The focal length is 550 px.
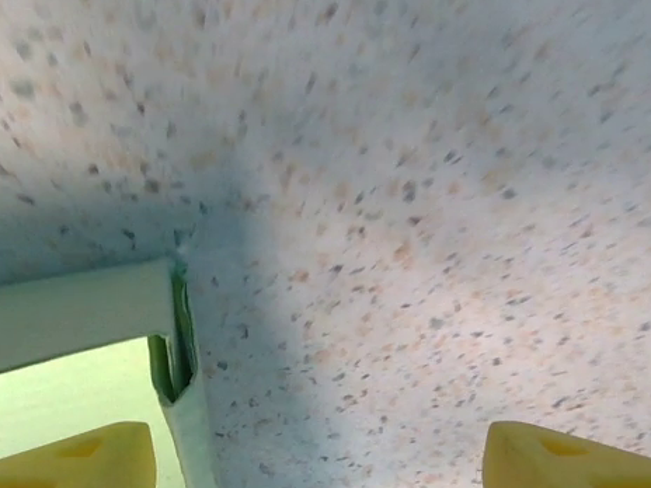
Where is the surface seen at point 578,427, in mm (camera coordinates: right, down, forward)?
(86, 63, 189)

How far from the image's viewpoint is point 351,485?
166mm

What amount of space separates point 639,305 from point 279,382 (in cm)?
11.5

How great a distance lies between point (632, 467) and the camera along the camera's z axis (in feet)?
0.238

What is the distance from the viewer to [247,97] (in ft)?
0.365

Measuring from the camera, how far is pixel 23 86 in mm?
98

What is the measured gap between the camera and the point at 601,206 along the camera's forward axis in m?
0.152

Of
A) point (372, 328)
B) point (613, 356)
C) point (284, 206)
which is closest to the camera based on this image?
point (284, 206)

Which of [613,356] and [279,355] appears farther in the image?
[613,356]

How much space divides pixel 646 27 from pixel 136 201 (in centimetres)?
12.6

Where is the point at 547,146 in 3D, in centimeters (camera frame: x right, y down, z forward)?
(5.6, -2.4, 13.8)

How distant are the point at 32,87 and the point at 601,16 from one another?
0.407ft

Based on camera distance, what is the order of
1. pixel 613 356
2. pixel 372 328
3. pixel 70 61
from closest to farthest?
pixel 70 61 → pixel 372 328 → pixel 613 356

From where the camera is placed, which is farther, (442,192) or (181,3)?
(442,192)

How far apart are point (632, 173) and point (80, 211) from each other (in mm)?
140

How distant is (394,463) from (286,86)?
0.385 ft

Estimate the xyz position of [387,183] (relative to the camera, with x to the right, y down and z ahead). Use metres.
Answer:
(0.014, -0.014, 0.129)

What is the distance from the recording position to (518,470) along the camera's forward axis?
8.0cm

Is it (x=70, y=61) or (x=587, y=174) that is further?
(x=587, y=174)

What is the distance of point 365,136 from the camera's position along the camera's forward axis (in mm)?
123

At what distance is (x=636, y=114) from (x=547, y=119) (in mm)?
27

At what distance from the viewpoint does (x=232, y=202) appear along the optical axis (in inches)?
4.69

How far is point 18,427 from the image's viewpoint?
0.125m
